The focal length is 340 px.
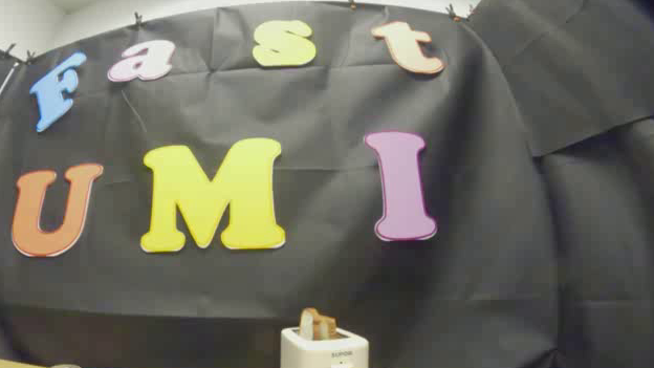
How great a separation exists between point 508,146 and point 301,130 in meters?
0.62

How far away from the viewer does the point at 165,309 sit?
67.4 cm

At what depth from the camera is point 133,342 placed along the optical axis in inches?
24.70

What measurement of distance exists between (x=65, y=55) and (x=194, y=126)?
3.036 ft

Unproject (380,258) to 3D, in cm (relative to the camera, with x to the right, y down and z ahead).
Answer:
(13.3, 19.4, 78.0)

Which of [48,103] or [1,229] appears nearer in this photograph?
[1,229]

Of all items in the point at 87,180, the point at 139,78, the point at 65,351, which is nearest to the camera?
the point at 65,351

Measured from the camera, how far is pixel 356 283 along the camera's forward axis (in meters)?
0.76

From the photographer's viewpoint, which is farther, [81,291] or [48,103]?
[48,103]

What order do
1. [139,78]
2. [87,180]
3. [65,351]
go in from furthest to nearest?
[139,78], [87,180], [65,351]

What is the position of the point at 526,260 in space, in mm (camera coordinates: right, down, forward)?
(551, 184, 776)

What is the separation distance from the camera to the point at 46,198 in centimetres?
77.1

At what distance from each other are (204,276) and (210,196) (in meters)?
0.23

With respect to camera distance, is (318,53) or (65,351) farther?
(318,53)

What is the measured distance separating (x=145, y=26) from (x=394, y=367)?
166.0 centimetres

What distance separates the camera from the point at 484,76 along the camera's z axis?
1.03m

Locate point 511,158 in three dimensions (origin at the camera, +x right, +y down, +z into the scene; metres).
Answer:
(0.552, -0.120, 0.898)

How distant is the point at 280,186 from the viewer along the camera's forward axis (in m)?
0.84

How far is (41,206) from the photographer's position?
75.7cm

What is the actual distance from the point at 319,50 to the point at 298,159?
20.39 inches

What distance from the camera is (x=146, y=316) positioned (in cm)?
65.6

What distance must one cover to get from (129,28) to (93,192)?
3.020 ft

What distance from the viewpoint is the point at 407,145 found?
90.3 cm
